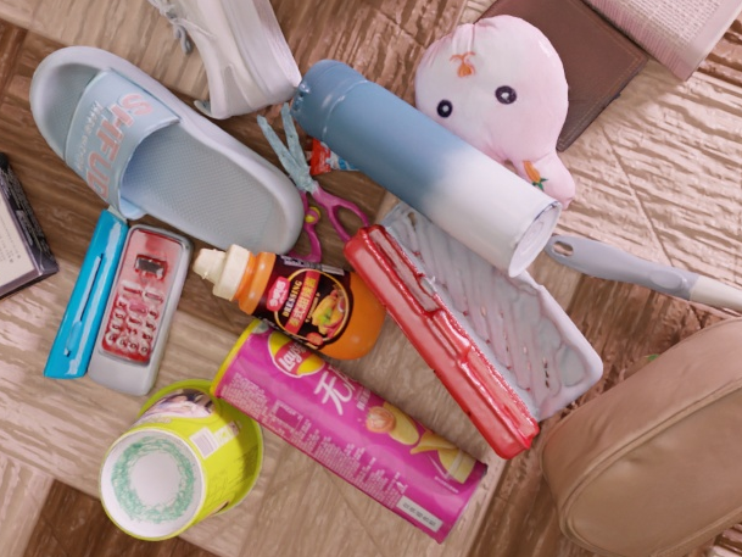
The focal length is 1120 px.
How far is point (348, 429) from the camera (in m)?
0.822
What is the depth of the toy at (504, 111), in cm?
84.6
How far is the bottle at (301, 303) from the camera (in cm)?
85.4
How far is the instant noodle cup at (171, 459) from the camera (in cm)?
84.5
